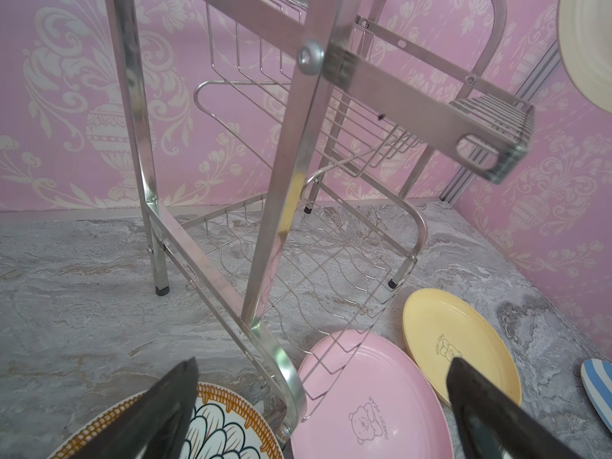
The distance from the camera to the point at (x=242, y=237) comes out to 47.0 centimetres.
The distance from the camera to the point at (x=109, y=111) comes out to 36.5 centimetres.
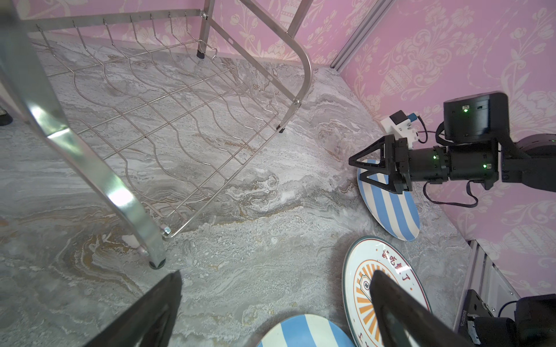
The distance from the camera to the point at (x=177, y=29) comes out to 38.7 centimetres.
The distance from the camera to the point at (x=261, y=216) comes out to 30.9 centimetres.
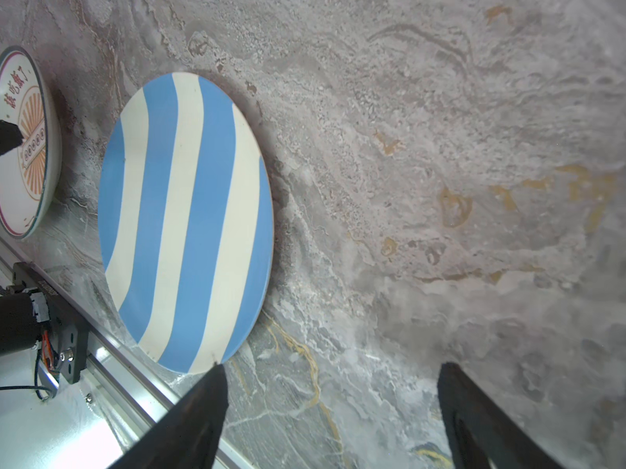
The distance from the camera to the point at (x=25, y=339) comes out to 32.1 centimetres.
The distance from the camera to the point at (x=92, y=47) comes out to 26.9 centimetres.
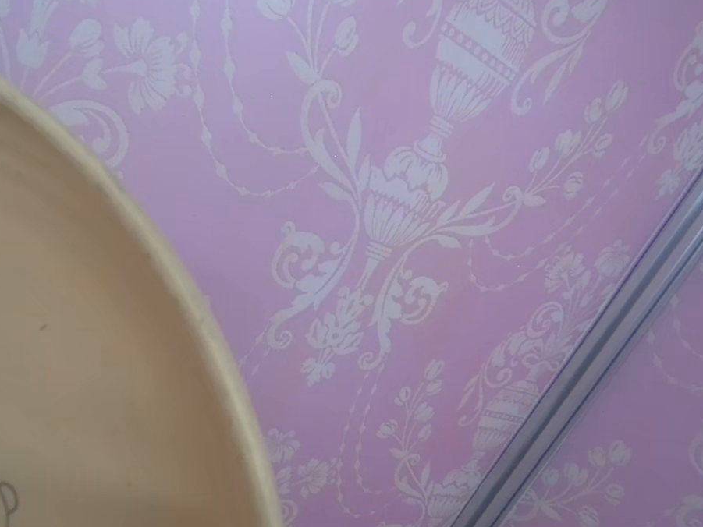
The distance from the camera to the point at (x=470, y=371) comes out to 56.8 centimetres.
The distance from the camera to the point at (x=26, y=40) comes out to 26.8 centimetres.
